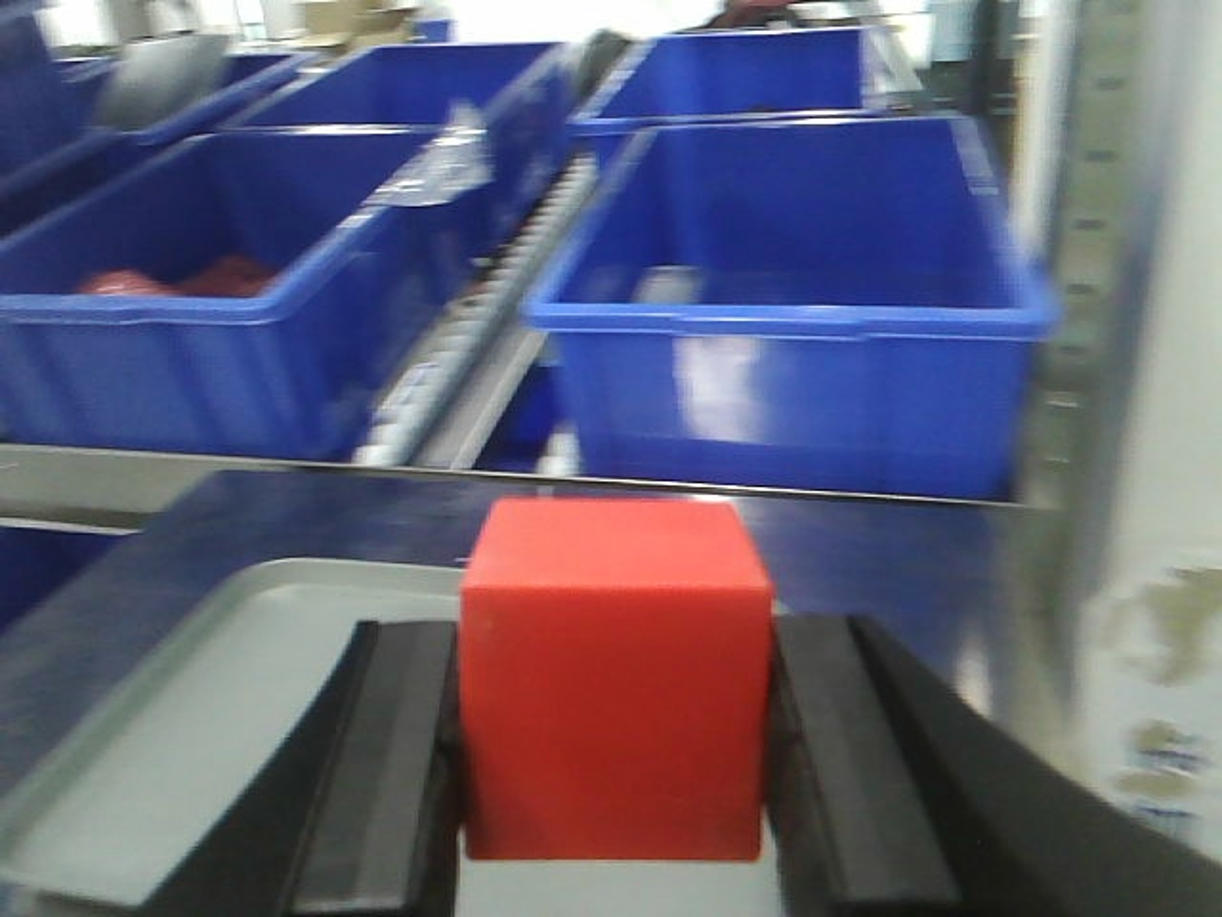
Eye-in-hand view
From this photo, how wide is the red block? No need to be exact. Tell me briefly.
That'd be about 3cm.
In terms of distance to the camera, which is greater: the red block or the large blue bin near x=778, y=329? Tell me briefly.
That's the large blue bin.
